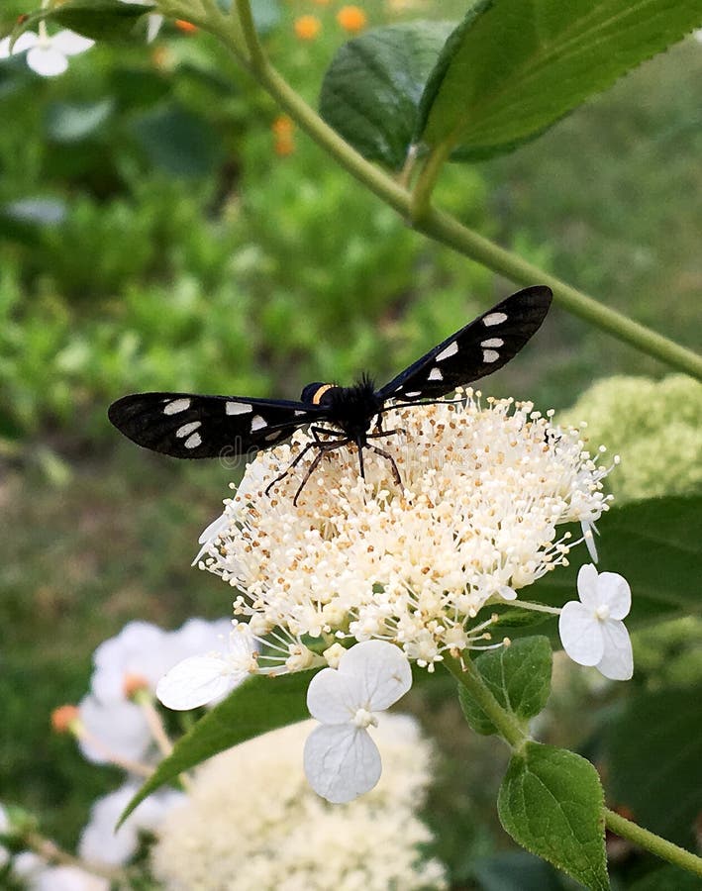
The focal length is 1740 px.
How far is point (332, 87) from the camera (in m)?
0.180
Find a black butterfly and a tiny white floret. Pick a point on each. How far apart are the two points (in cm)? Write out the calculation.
Black butterfly: at (331, 401), depth ≈ 15.8 cm
Tiny white floret: at (351, 716), depth ≈ 13.6 cm
Gap in the image plane ≈ 2.5 cm
Depth gap = 15.8 - 13.6 = 2.2 cm
Total distance = sqrt(gap in the image plane^2 + depth gap^2) = sqrt(2.5^2 + 2.2^2) = 3.3 cm
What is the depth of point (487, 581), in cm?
14.4
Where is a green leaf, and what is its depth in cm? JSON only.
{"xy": [233, 725], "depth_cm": 15.8}
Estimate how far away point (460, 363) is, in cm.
15.6
